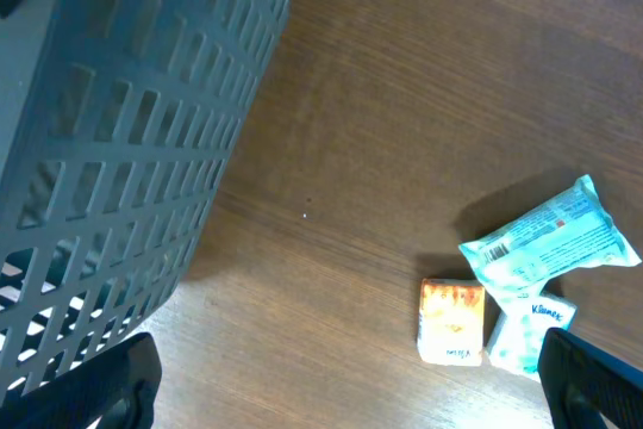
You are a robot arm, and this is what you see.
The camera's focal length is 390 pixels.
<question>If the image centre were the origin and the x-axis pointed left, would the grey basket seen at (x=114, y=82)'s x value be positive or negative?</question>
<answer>positive</answer>
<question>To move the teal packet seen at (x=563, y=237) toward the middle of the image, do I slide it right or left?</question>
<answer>left</answer>
